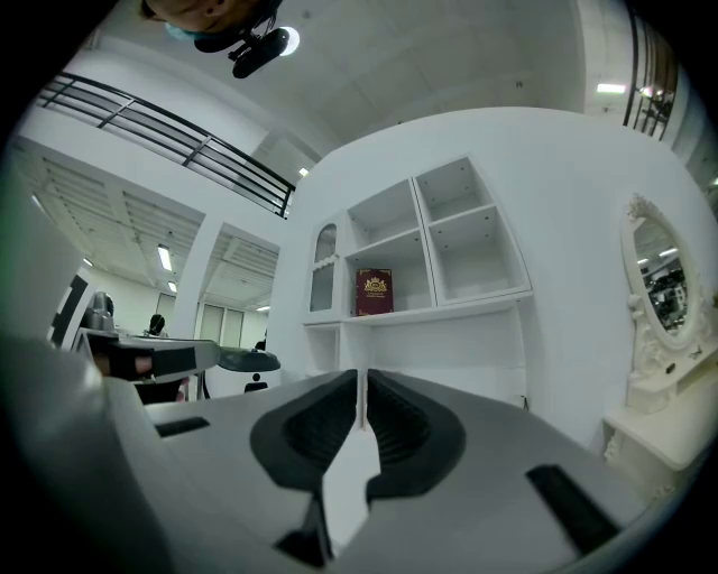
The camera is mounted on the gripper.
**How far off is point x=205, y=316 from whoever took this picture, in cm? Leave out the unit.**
584.1

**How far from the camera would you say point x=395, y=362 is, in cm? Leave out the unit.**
81.2

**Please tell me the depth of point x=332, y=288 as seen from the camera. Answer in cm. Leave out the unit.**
84.0

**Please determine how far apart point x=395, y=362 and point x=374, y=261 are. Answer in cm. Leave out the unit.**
53.5

